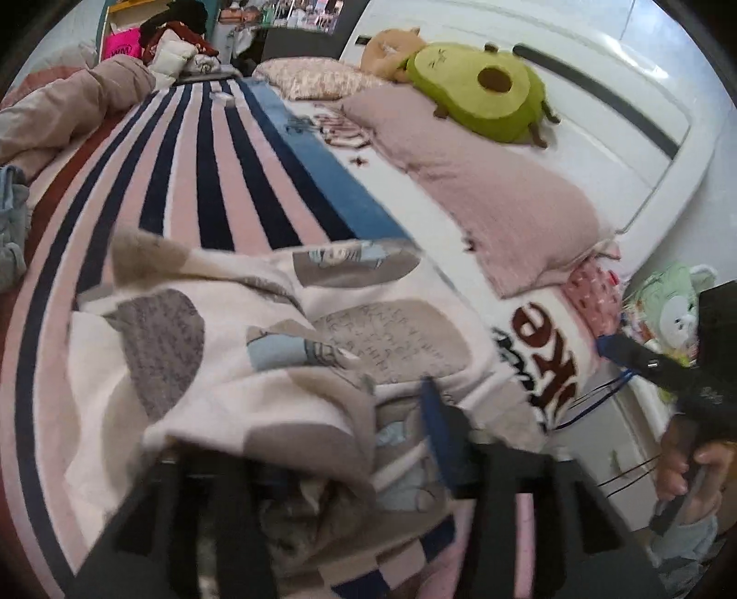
How far does the bed at column 198, row 152 sit from point column 242, row 443, in mm? A rough figure will do. Leave out the unit. -> 471
Determine the distance from point column 607, row 269 to point column 519, row 249. Report lengths in mm. A rough figure will do. Leave out the unit. -> 358
How far away does the bed at column 198, row 152 sit from the point where this was shot, in mm? A rough figure will do. Leave out the unit. -> 348
